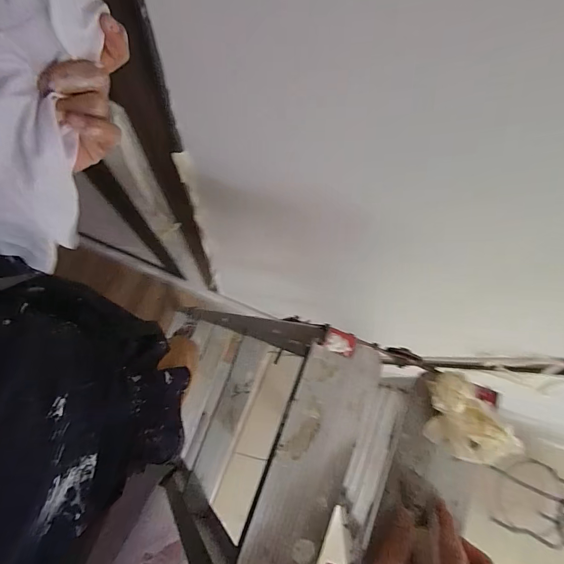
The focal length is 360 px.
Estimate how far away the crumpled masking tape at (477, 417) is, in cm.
34.2
